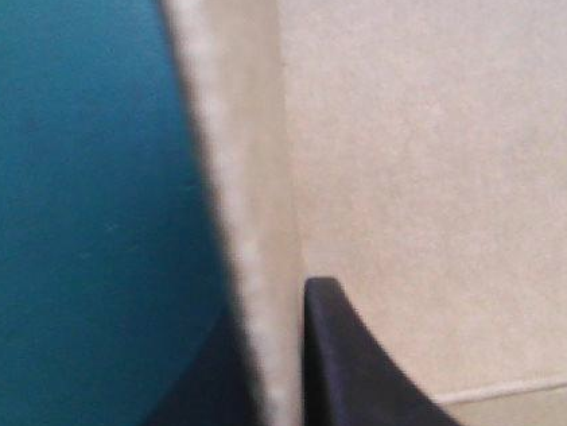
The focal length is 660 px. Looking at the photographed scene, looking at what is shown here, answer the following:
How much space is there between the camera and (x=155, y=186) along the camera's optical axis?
0.233m

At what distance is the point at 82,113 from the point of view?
22.7 cm

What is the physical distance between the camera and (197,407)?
80 millimetres

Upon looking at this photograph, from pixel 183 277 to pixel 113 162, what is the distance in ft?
0.156

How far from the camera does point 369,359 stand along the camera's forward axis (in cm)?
8.9

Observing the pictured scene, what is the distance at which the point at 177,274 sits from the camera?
9.42 inches

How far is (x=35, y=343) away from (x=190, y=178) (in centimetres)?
8.0

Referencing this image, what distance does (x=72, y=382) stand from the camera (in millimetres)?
245

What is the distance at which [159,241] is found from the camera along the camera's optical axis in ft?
0.777

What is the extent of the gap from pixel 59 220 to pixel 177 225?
0.133ft

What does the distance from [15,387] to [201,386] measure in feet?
0.608

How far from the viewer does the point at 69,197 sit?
0.232 metres

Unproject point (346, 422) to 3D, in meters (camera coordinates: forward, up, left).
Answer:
(0.075, -0.023, -0.007)

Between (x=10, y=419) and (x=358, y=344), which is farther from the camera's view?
(x=10, y=419)

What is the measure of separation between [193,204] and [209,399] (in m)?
0.157

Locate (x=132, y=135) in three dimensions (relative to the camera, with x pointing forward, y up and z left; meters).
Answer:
(0.229, 0.027, 0.052)

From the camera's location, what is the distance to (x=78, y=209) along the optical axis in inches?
9.18

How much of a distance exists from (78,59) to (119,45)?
0.015 metres

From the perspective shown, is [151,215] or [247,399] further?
[151,215]

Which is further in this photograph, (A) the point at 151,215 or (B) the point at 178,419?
(A) the point at 151,215

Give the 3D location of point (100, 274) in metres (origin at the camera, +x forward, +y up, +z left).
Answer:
(0.238, -0.021, 0.064)
